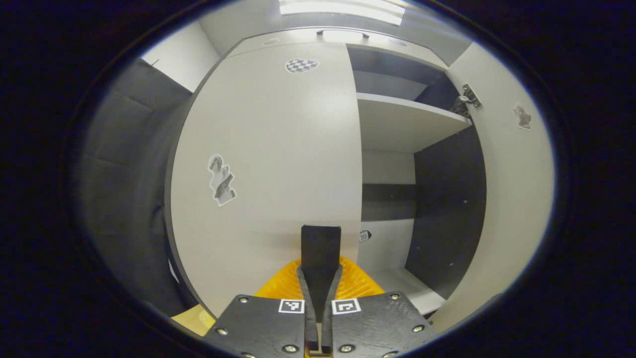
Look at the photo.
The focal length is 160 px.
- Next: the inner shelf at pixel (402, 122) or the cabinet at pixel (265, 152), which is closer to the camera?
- The cabinet is nearer the lens.
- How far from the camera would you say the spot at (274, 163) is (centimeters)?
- The depth is 16 cm.
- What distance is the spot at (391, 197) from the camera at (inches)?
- Roughly 17 in from the viewpoint.
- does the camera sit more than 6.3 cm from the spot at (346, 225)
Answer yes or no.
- yes
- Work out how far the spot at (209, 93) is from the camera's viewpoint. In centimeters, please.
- 18 cm or so.
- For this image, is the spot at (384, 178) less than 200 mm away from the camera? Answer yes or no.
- no
